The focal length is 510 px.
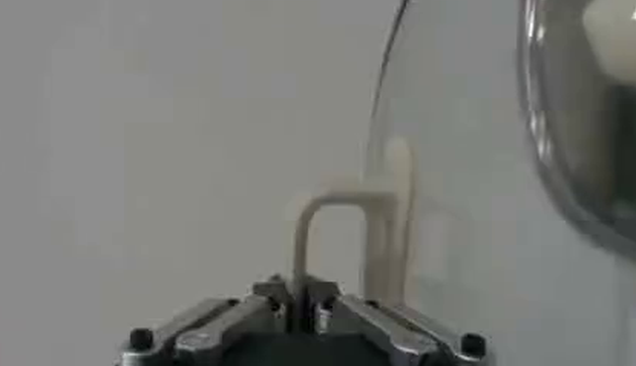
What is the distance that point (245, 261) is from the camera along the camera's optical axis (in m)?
0.62

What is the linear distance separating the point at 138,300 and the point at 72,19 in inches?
14.23

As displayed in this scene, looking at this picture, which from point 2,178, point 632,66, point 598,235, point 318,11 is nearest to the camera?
point 598,235

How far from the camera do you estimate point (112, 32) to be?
584 millimetres

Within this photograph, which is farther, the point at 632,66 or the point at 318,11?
the point at 318,11

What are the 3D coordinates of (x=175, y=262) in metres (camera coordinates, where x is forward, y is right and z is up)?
(0.621, -0.178, -0.099)

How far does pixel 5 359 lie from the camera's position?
65.1cm

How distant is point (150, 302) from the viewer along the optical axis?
0.63 meters

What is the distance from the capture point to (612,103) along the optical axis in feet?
1.08

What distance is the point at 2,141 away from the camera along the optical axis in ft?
2.01

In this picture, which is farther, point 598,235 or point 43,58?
point 43,58

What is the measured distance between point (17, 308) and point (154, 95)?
1.122ft

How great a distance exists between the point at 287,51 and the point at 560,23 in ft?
1.01

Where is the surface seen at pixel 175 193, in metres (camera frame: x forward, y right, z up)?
(0.610, -0.176, -0.013)

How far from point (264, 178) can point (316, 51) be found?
16.0cm

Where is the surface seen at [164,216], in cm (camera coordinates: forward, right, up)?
(61.4, -19.1, -4.2)

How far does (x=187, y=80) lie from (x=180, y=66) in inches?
0.74

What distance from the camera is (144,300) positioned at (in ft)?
2.06

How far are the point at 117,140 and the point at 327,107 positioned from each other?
262 millimetres

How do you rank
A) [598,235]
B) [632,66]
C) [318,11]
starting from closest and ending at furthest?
[598,235], [632,66], [318,11]

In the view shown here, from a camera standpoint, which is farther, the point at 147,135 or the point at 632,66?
the point at 147,135

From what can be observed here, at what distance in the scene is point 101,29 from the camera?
1.917 ft

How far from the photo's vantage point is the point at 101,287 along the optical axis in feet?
2.07
